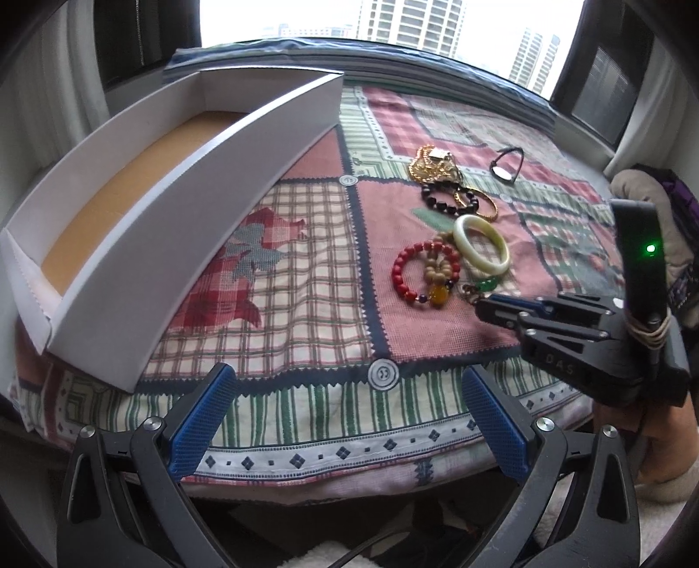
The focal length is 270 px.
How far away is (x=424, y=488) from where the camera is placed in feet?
0.517

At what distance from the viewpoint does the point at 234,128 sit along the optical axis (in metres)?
0.188

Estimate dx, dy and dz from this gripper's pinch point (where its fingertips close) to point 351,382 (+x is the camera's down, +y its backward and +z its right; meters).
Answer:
(0.029, -0.048, 0.003)

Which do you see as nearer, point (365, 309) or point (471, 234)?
point (365, 309)

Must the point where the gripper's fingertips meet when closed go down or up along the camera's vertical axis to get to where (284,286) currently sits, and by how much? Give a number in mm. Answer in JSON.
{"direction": "up", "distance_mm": 37}

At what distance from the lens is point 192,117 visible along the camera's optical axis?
0.395 metres

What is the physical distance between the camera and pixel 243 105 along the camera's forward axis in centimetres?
39.3

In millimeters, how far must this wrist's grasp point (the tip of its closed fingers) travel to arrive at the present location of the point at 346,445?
75

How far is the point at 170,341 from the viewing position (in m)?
0.184

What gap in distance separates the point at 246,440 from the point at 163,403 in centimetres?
7.2

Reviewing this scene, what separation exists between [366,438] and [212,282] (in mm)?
178

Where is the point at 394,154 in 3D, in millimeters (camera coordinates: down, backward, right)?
(-205, -368, 72)

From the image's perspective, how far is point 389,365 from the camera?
189 millimetres

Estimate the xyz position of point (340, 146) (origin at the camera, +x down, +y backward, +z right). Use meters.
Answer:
(-0.214, -0.363, -0.011)

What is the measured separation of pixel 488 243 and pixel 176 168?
1.057 feet

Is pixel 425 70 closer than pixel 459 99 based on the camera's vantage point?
Yes

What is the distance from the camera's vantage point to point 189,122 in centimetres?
38.4

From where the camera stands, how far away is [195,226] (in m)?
0.189

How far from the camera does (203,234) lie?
0.205 m

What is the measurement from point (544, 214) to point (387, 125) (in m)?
0.322

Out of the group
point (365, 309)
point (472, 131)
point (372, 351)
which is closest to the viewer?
point (372, 351)

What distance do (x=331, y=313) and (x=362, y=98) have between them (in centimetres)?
51.3

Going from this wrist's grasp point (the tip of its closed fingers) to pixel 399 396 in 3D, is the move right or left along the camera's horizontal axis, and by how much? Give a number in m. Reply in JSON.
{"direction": "right", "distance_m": 0.037}

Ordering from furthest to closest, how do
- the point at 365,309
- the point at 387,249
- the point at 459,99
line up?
the point at 459,99
the point at 387,249
the point at 365,309

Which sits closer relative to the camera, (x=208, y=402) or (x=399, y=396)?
(x=208, y=402)

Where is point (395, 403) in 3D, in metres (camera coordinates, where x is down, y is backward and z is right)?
(0.082, -0.179, 0.034)

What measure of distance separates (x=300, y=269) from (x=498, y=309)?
0.168 m
